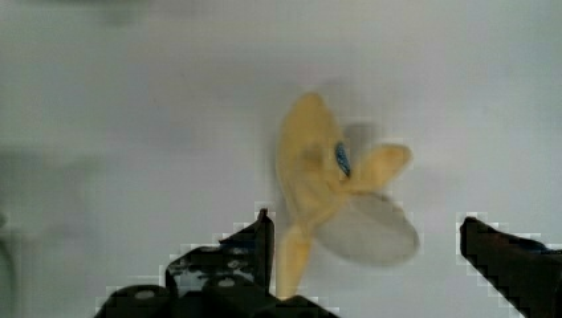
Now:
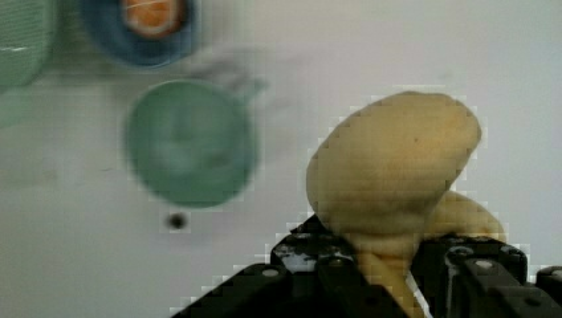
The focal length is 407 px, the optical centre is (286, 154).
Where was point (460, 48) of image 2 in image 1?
out of view
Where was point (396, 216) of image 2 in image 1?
moved
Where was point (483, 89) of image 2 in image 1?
out of view
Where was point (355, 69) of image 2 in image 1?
out of view
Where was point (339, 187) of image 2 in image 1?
moved
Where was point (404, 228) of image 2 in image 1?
moved
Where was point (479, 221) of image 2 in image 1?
moved
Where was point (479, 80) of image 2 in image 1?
out of view
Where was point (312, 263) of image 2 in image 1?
on the gripper
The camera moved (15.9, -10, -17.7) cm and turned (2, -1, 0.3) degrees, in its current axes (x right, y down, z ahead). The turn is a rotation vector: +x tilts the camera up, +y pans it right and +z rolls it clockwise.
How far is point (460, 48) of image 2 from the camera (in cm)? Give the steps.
Match in image 1: out of view, so can't triangulate
Estimated depth ≈ 46.5 cm
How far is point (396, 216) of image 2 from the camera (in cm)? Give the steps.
Match in image 1: it moved, so can't triangulate
Estimated depth ≈ 13.5 cm
